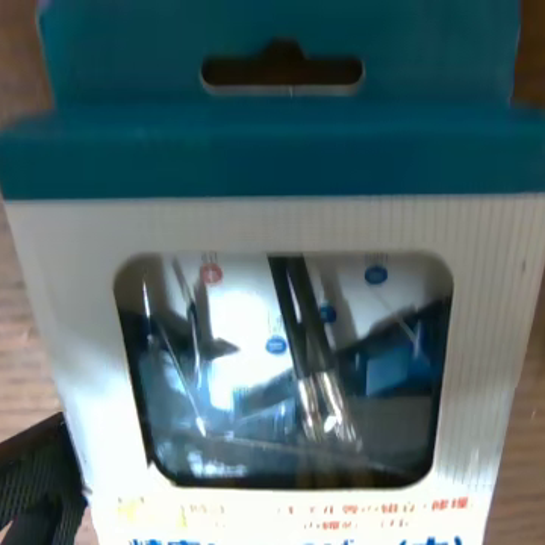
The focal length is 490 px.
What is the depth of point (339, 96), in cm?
7.9
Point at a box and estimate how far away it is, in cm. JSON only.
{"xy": [276, 197], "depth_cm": 6.5}
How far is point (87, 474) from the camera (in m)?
0.085
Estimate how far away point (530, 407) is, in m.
0.109
